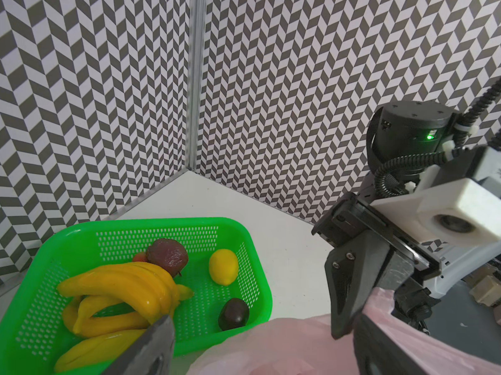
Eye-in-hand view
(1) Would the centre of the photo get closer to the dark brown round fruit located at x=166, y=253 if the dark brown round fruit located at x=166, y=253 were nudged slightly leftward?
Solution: no
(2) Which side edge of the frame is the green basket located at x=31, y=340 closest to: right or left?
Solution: left
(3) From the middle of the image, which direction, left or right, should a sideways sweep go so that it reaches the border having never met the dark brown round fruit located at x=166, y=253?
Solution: right
